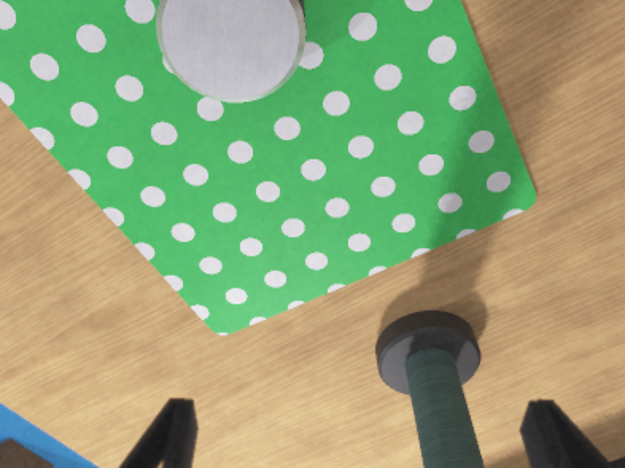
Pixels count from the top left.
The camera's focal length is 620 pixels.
[request] Which is farther out, the point at x=621, y=444 or the can near x=231, y=23?
A. the can near x=231, y=23
B. the point at x=621, y=444
[reply] B
[request] In terms of distance from the camera, does the point at x=531, y=333 exceed the point at x=272, y=124?
A. Yes
B. No
[reply] A
[request] Along the viewing direction, how far away is the point at x=489, y=156?
A. 21.6 cm
B. 43.9 cm
C. 10.6 cm
[reply] B
[request] In this picture, how far from the camera is the point at x=81, y=368?
A. 56.2 cm
B. 92.7 cm
[reply] A
[request] In this picture, how far from the camera is the point at x=582, y=74?
A. 40.6 cm
B. 139.4 cm
C. 75.2 cm
[reply] A
[request] How far is the point at x=576, y=123 from where the picture was taken?
A. 86.8 cm
B. 42.8 cm
[reply] B
